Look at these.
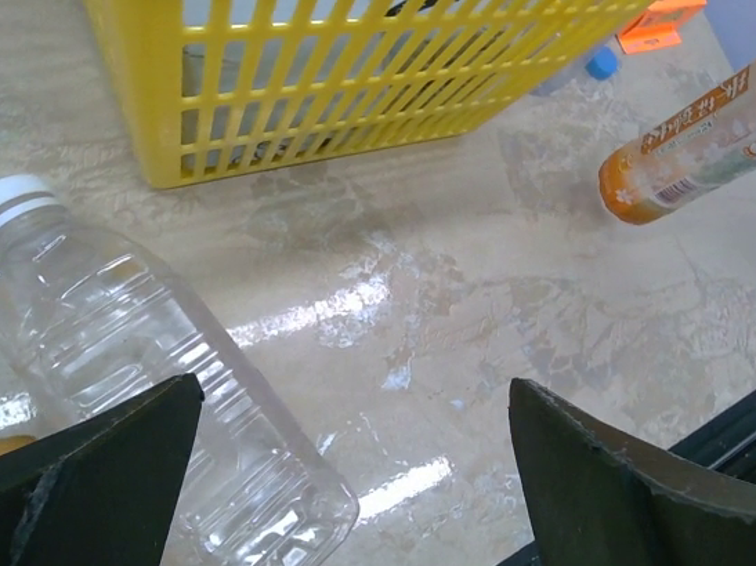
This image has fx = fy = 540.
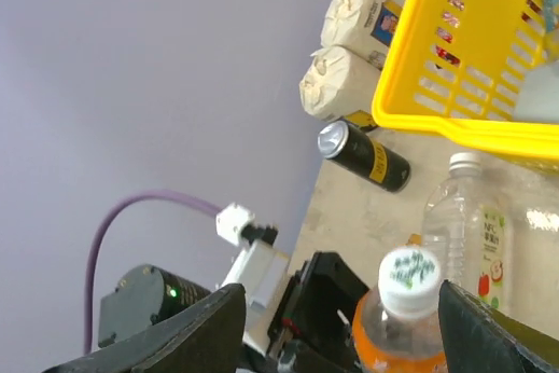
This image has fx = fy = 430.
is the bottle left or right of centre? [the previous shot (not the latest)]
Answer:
left
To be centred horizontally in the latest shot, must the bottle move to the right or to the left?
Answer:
left
